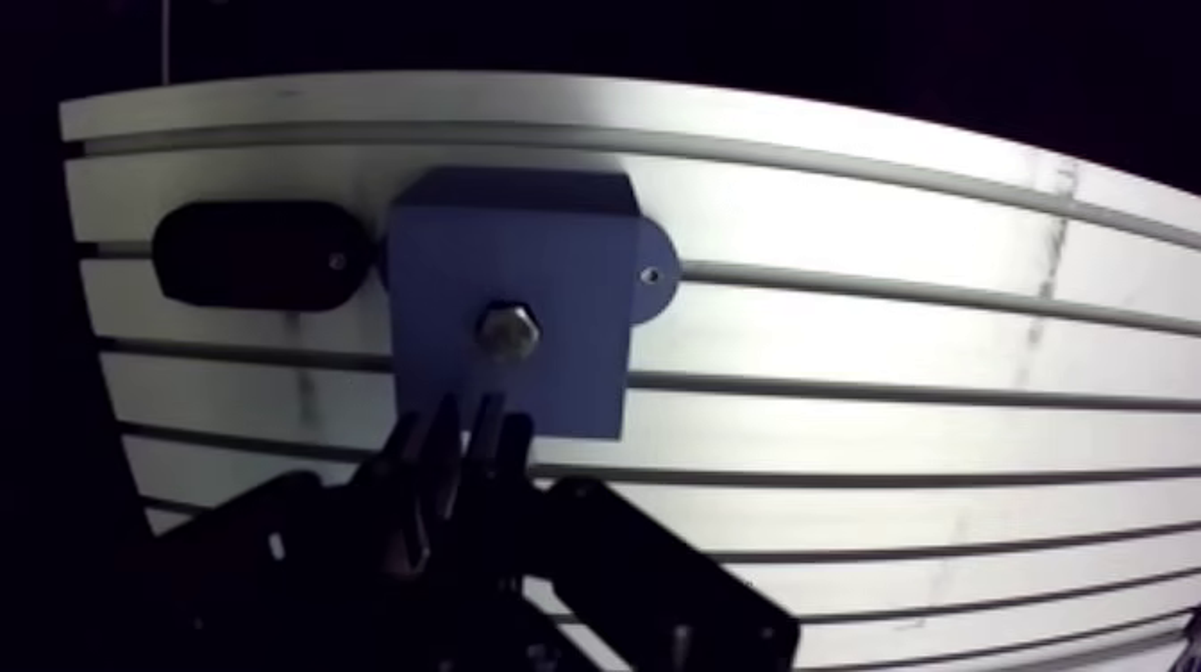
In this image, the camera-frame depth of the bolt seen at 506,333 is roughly 20.3 cm.
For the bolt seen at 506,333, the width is 1.9 cm.
